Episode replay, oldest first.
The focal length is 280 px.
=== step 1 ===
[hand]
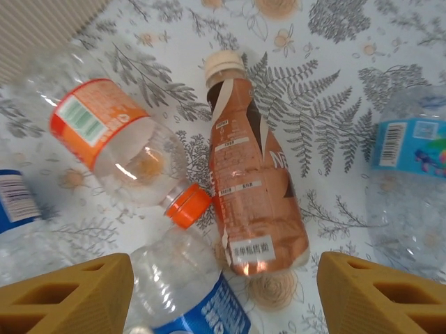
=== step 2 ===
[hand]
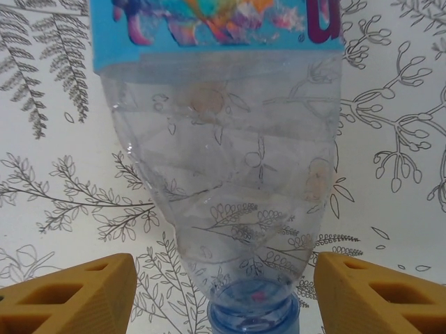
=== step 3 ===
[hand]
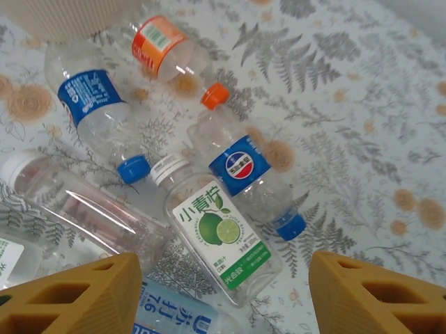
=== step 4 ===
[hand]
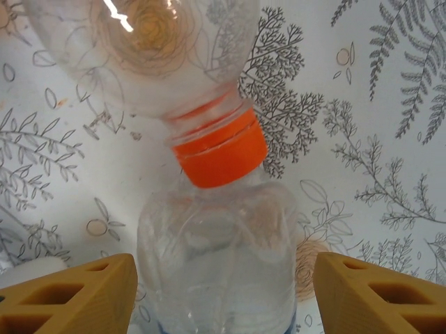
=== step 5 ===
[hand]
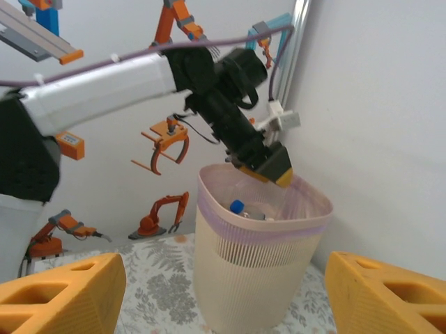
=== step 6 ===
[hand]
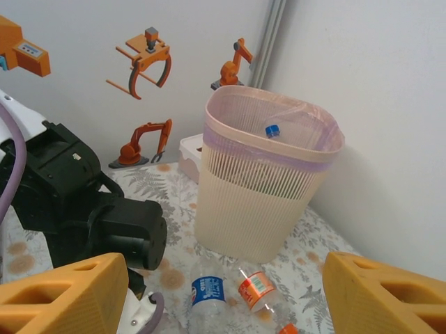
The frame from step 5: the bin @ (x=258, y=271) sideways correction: Right 6 cm.
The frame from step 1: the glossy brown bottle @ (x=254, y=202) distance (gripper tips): 8 cm.
